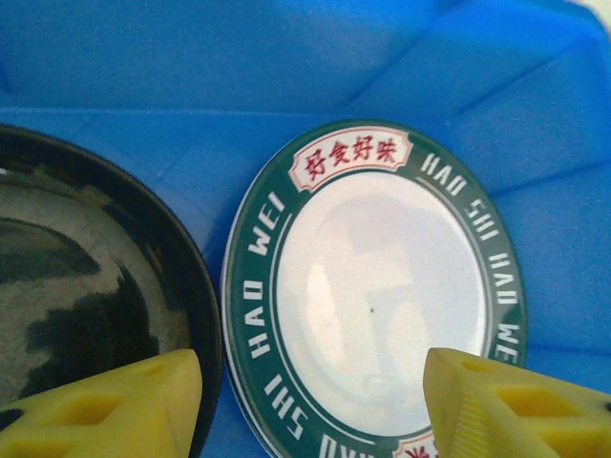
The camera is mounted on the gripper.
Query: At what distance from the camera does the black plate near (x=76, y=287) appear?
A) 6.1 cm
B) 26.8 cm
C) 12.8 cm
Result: C) 12.8 cm
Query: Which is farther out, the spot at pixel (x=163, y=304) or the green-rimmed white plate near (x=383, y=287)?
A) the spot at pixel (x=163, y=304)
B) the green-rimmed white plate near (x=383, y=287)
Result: B) the green-rimmed white plate near (x=383, y=287)
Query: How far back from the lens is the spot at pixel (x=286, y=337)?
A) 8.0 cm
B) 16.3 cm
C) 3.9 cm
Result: B) 16.3 cm
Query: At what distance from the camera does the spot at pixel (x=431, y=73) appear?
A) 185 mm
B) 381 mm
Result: A) 185 mm
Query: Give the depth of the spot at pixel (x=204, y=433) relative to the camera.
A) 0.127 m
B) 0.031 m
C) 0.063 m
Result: A) 0.127 m
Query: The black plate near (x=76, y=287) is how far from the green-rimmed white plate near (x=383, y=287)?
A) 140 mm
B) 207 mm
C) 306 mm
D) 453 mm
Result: A) 140 mm
